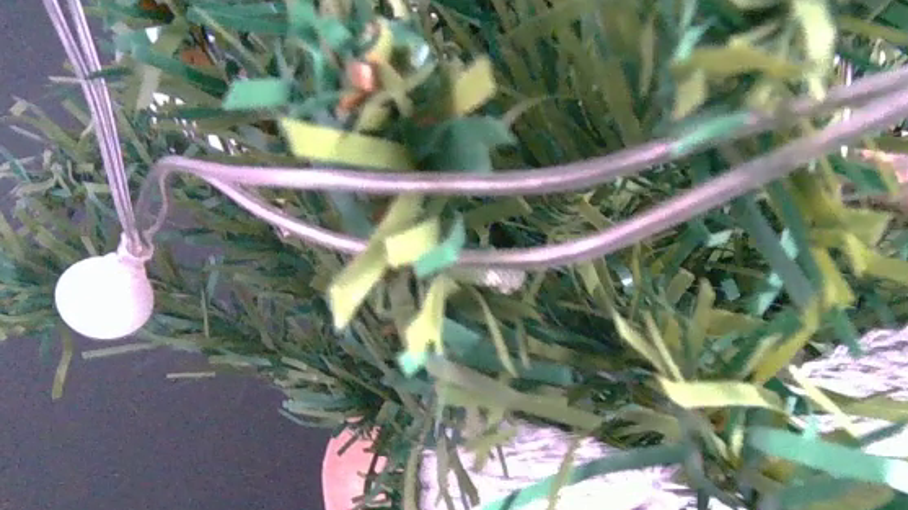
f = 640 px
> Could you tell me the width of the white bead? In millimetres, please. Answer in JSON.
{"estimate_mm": 16}
